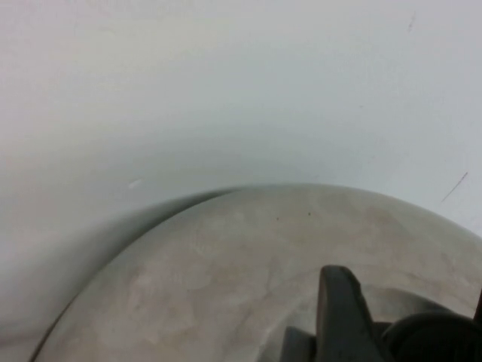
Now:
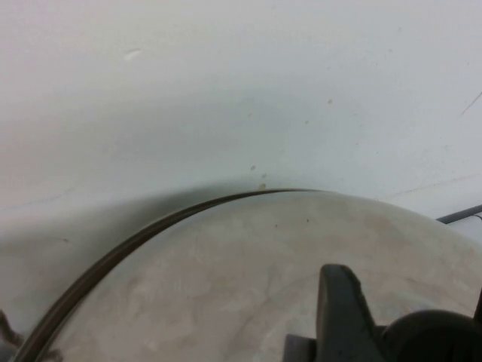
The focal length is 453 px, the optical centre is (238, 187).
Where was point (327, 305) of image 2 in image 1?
on the gripper
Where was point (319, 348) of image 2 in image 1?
on the gripper
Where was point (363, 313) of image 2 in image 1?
on the gripper
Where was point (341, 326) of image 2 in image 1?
on the gripper
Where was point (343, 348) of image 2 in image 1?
on the gripper
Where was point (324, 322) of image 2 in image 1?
on the gripper
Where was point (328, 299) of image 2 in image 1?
on the gripper
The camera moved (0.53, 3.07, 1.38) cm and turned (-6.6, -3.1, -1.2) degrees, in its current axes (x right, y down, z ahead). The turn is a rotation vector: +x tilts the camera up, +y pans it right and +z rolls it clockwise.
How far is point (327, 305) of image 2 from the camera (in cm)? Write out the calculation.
Same point in image 1: it moves with the camera, so can't triangulate
Depth ≈ 9.1 cm
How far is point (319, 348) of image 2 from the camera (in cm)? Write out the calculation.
Same point in image 1: it moves with the camera, so can't triangulate
Depth ≈ 7.8 cm
